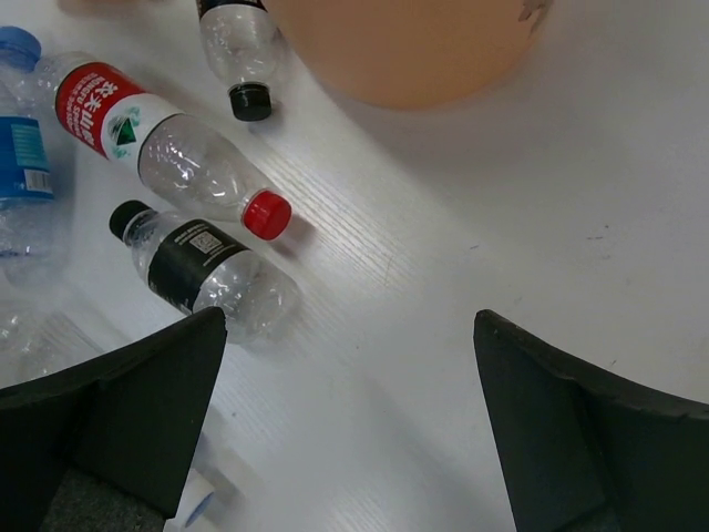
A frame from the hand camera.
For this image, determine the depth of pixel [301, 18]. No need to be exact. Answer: About 251 mm
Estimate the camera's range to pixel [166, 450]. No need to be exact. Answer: About 108 mm
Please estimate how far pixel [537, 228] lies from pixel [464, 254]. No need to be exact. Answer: About 53 mm
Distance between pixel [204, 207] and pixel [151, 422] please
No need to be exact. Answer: About 228 mm
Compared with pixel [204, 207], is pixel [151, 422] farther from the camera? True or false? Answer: False
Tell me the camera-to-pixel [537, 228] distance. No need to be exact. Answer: About 301 mm
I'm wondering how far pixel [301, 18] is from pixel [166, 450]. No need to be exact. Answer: About 237 mm
